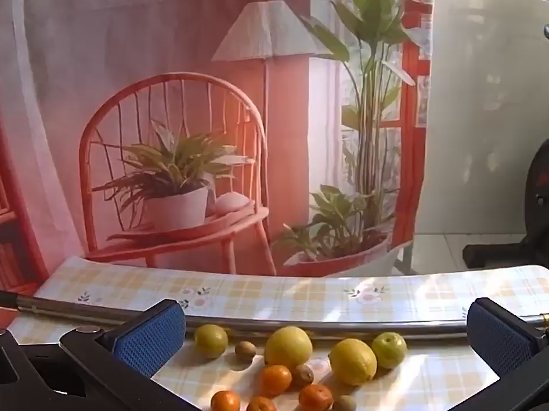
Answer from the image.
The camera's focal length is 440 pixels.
Can you tell how far the larger yellow fruit at (353, 364) is from the camera?
A) 271 millimetres
B) 875 millimetres
C) 487 millimetres
D) 151 millimetres
C
Judging by the image, how wide do you think the larger yellow fruit at (353, 364) is?
A) 55 millimetres
B) 164 millimetres
C) 95 millimetres
D) 284 millimetres
A
What distance separates the green apple at (389, 346) from the larger yellow fruit at (353, 364)?
A) 34 millimetres
B) 57 millimetres
B
